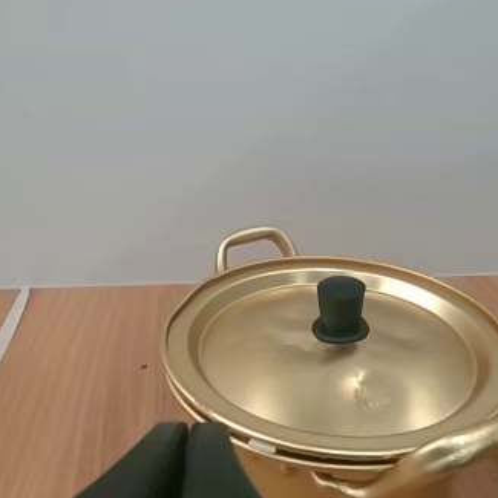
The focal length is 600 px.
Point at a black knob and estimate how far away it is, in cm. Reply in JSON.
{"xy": [339, 310], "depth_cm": 27.3}
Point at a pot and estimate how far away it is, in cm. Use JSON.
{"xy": [366, 471], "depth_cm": 21.7}
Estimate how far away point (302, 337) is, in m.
0.28
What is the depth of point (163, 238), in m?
0.48
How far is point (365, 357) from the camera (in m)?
0.27
